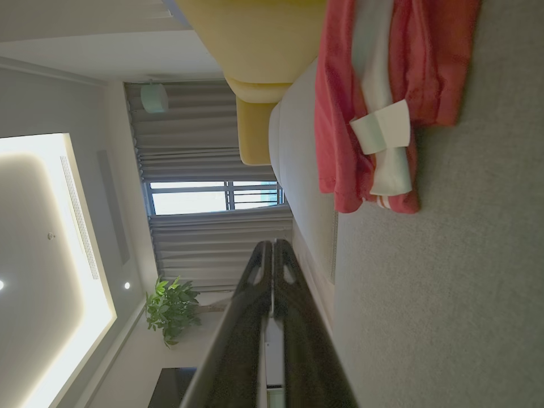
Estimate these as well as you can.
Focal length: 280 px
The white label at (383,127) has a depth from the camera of 0.18m.
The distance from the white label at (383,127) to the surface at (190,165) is 3.75m.
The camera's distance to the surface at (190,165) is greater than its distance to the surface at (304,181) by 2.97m.
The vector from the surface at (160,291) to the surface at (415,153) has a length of 3.77m.
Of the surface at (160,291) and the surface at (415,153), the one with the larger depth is the surface at (160,291).
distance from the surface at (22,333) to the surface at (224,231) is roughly 2.40m
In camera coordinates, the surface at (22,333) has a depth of 2.23m.
